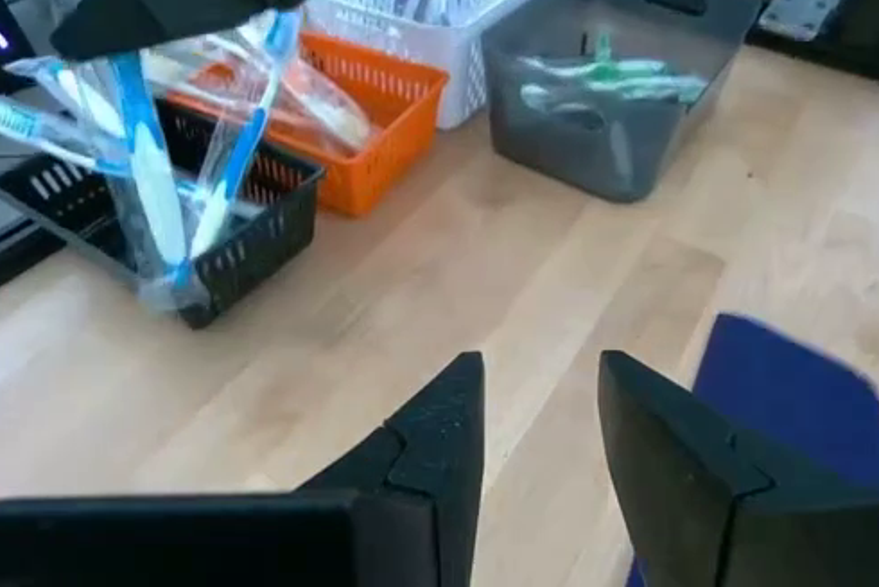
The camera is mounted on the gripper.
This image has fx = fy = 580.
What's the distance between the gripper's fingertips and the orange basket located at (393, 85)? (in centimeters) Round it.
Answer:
34
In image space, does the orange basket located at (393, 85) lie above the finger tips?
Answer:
yes
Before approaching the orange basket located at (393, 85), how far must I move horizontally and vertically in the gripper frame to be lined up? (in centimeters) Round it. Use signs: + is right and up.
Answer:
(-7, 4)
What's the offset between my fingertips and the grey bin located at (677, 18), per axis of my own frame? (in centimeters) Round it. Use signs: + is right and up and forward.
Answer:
(14, 9, 40)
